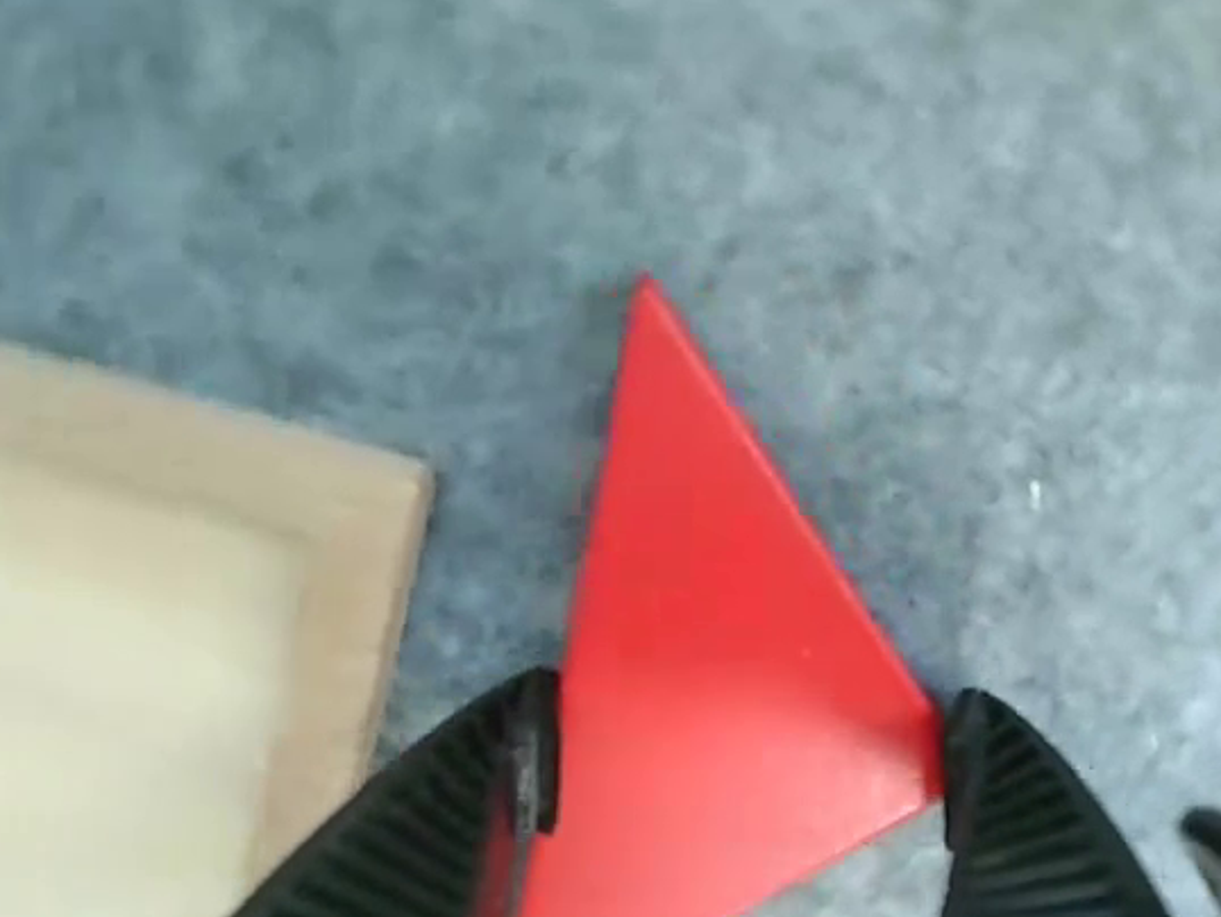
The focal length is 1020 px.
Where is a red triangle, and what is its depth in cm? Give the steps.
Pixel: (752, 732)
Edge pixels: (567, 655), (936, 720)
Apparent size = √((936 − 567)² + (720 − 655)²) = 375 px
Actual size ≈ 4.2 cm
Distance = focal length × actual size / apparent size = 1020 × 4.2 / 375 = 11.4 cm
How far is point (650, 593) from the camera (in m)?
0.11
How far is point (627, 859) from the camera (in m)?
0.12
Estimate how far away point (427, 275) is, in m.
0.11
